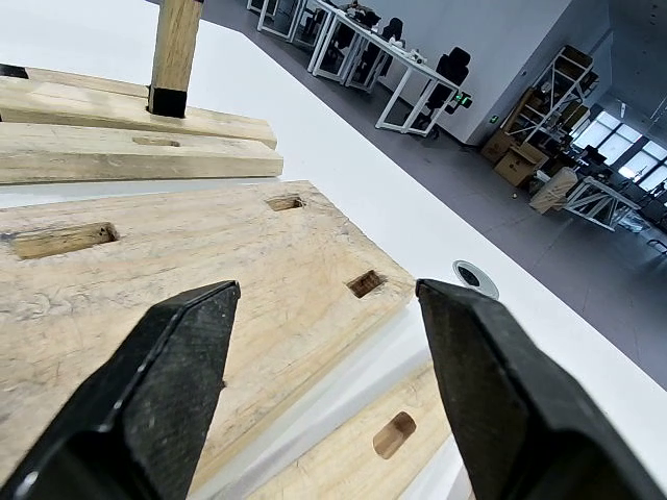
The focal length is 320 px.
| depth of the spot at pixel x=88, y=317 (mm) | 126 |
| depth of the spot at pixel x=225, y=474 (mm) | 128 |
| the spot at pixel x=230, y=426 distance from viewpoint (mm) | 121 |
